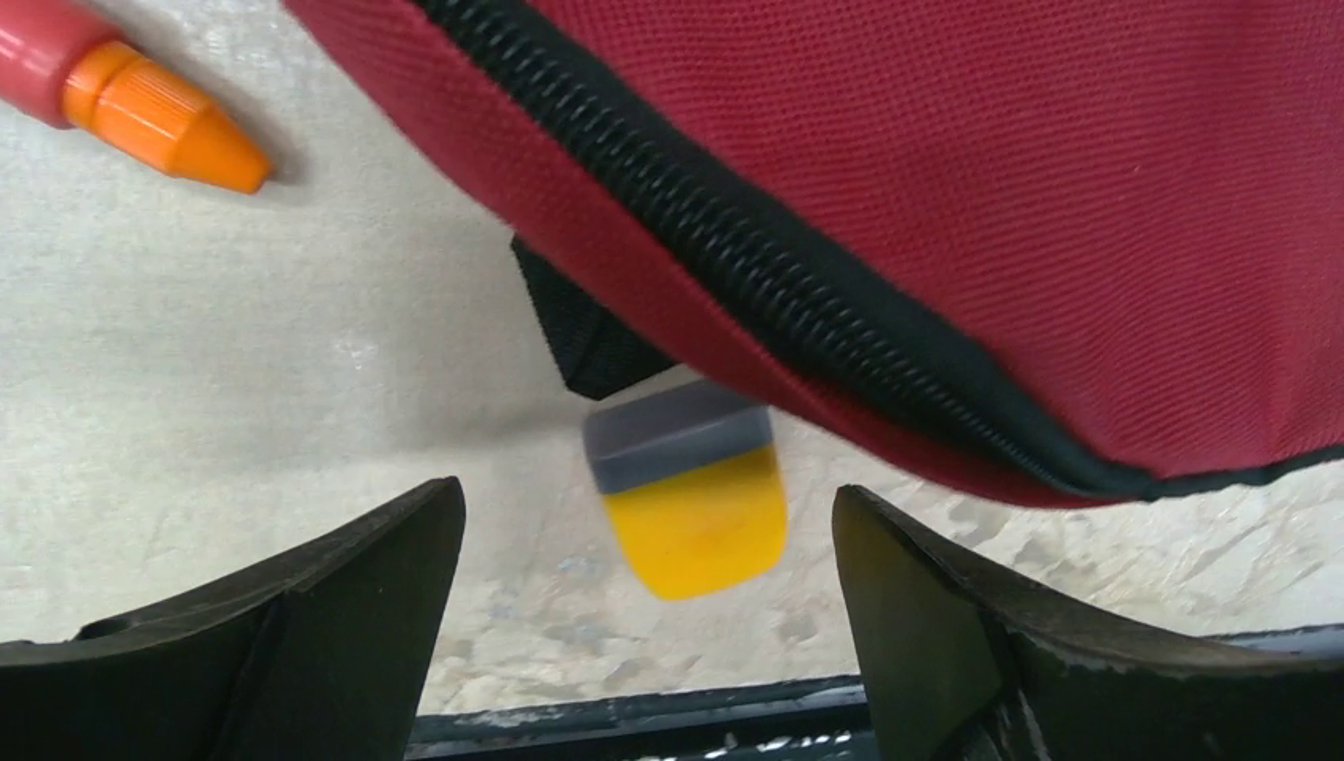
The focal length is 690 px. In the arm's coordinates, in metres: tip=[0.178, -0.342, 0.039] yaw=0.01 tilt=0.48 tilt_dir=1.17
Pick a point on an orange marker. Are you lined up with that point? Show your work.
Orange marker: pixel (81, 83)
Where the gripper would land: (640, 473)
Gap right in the picture ≈ -0.091 m
Gap up in the picture ≈ 0.081 m
Picture right, in the arm's axes = (cos(yaw), sin(yaw)) = (cos(0.01), sin(0.01)) = (1.000, 0.010)
Picture up, in the arm's axes = (-sin(yaw), cos(yaw)) = (-0.010, 1.000)
Move = gap right × picture right + gap up × picture up = -0.091 × (1.000, 0.010) + 0.081 × (-0.010, 1.000) = (-0.092, 0.080) m
New position = tip + move = (0.178, -0.342) + (-0.092, 0.080) = (0.086, -0.262) m
Distance to move = √((-0.092)² + 0.080²) = 0.122 m
Lined up (within 0.02 m)? 0.122 ≥ 0.02, so no
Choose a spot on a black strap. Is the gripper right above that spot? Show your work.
Black strap: pixel (604, 355)
Where the gripper would land: (640, 473)
Gap right in the picture ≈ -0.006 m
Gap up in the picture ≈ 0.023 m
Picture right, in the arm's axes = (cos(yaw), sin(yaw)) = (cos(0.01), sin(0.01)) = (1.000, 0.010)
Picture up, in the arm's axes = (-sin(yaw), cos(yaw)) = (-0.010, 1.000)
Move = gap right × picture right + gap up × picture up = -0.006 × (1.000, 0.010) + 0.023 × (-0.010, 1.000) = (-0.006, 0.023) m
New position = tip + move = (0.178, -0.342) + (-0.006, 0.023) = (0.172, -0.319) m
Distance to move = √((-0.006)² + 0.023²) = 0.024 m
Lined up (within 0.02 m)? 0.024 ≥ 0.02, so no
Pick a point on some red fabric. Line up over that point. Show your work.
Red fabric: pixel (1065, 159)
Where the gripper would land: (640, 473)
Gap right in the picture ≈ 0.045 m
Gap up in the picture ≈ 0.074 m
Picture right, in the arm's axes = (cos(yaw), sin(yaw)) = (cos(0.01), sin(0.01)) = (1.000, 0.010)
Picture up, in the arm's axes = (-sin(yaw), cos(yaw)) = (-0.010, 1.000)
Move = gap right × picture right + gap up × picture up = 0.045 × (1.000, 0.010) + 0.074 × (-0.010, 1.000) = (0.044, 0.074) m
New position = tip + move = (0.178, -0.342) + (0.044, 0.074) = (0.222, -0.268) m
Distance to move = √(0.044² + 0.074²) = 0.086 m
Lined up already (within 0.02 m)? 0.086 ≥ 0.02, so no
